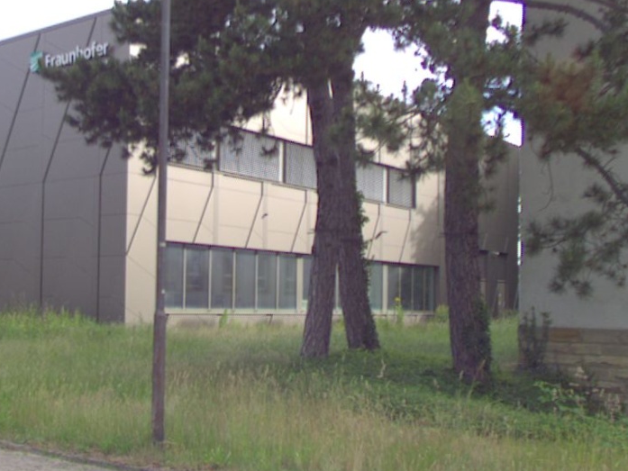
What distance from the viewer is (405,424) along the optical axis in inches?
373

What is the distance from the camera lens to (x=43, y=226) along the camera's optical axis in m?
28.3

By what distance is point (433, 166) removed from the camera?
32.4 ft

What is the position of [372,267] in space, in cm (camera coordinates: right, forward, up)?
(113, 1855, -65)

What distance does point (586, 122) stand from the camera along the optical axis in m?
10.6

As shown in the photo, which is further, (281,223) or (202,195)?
(281,223)

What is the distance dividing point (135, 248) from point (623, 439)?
19247mm

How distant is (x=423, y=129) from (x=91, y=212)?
18.9m

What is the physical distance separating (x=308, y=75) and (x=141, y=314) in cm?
1708

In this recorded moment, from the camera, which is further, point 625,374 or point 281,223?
point 281,223

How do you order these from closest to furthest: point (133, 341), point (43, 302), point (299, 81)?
1. point (299, 81)
2. point (133, 341)
3. point (43, 302)

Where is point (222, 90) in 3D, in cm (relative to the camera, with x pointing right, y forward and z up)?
(-122, 1177, 185)

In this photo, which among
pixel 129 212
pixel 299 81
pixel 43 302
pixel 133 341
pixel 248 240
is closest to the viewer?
pixel 299 81

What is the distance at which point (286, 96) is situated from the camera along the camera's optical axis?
38.4 ft

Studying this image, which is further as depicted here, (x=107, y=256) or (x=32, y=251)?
(x=32, y=251)

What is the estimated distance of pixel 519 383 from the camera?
17404 mm

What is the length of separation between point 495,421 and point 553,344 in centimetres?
981

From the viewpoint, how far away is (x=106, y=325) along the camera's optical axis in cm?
2462

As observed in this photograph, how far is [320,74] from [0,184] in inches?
859

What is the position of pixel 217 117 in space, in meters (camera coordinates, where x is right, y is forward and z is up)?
(-1.27, 11.70, 1.49)

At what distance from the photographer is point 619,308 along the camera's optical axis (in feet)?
60.2

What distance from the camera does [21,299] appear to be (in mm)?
28771

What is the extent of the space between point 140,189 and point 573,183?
12.9 metres
